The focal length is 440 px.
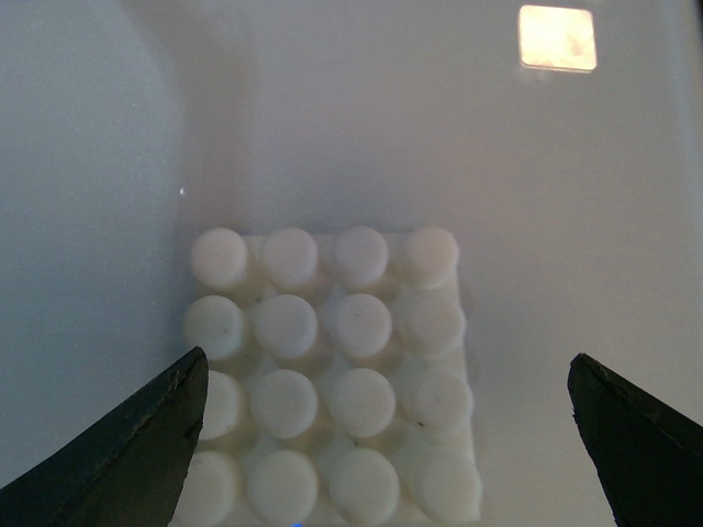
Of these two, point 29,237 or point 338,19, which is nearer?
point 29,237

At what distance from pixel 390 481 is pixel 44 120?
272 millimetres

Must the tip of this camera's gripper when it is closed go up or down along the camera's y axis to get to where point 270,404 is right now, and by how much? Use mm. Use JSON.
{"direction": "down", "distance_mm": 27}

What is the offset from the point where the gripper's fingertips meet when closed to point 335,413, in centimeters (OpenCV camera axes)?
(-1.4, 3.0, 5.9)

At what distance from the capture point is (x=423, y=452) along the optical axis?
6.14 inches

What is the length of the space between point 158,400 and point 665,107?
0.304 metres

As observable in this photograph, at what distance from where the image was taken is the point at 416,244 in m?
0.180

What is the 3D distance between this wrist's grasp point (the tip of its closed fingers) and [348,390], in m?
0.064

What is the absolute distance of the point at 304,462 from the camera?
0.151 metres

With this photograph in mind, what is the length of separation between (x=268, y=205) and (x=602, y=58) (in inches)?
8.76

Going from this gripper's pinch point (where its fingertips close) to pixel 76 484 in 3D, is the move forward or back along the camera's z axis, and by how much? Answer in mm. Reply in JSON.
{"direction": "back", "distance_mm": 39}

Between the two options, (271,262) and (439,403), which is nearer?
(439,403)

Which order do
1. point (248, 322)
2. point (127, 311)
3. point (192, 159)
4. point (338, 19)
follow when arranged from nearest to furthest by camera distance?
point (248, 322) < point (127, 311) < point (192, 159) < point (338, 19)

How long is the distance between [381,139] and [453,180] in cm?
4.6

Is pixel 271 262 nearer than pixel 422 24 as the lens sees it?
Yes

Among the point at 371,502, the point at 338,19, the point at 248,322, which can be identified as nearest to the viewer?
the point at 371,502

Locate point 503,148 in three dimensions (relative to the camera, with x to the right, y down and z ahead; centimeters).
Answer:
(8.4, -6.7, 24.1)

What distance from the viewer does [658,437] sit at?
0.240 ft

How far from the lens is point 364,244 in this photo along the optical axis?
7.03 inches

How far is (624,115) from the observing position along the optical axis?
0.251 m

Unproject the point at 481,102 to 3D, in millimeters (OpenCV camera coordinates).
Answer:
(75, -96, 252)

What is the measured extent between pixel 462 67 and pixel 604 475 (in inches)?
9.40

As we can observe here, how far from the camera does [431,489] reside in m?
0.149

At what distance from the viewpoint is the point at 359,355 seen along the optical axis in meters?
0.166

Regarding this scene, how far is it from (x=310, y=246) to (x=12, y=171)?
187 mm

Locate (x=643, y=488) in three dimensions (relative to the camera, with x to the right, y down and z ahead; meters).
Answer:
(0.052, 0.039, 0.077)

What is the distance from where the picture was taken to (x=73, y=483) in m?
0.061
